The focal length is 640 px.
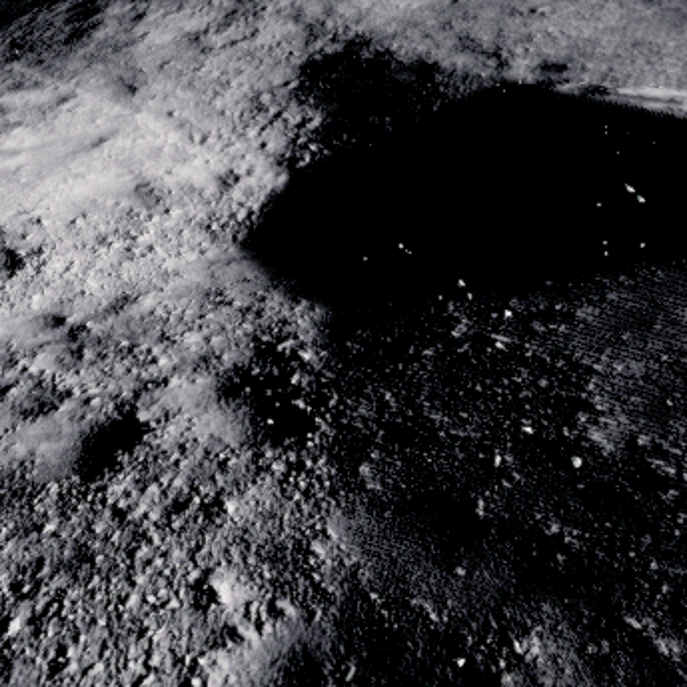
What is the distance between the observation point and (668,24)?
11.3 m

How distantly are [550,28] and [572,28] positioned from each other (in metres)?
0.34

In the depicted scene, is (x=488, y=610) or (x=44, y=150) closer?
(x=488, y=610)

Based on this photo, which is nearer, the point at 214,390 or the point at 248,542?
the point at 248,542

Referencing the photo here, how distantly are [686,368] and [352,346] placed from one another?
82.8 inches

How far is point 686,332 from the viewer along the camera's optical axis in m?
3.84

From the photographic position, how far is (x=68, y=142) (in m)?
9.22

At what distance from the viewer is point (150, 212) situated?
768 cm

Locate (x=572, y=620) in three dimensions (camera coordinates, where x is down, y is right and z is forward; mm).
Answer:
(979, 799, 2207)

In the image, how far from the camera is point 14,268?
20.5ft

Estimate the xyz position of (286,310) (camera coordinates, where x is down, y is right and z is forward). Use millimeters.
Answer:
(-250, -504, 5510)

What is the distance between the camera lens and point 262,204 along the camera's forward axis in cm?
835

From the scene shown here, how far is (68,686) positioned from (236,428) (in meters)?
1.85

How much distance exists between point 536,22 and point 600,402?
10698 millimetres

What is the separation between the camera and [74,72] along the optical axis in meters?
11.9

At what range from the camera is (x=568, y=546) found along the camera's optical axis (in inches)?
99.7

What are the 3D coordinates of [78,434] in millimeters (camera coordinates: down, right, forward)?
(558, -1620, 3725)

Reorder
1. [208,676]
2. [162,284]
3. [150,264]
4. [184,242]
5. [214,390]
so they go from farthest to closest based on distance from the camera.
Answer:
1. [184,242]
2. [150,264]
3. [162,284]
4. [214,390]
5. [208,676]

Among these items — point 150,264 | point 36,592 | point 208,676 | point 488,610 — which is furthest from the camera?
point 150,264

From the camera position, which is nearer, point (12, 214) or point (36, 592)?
point (36, 592)

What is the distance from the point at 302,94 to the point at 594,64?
14.1 ft

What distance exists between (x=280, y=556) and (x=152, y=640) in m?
0.67

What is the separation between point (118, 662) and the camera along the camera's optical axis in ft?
7.20
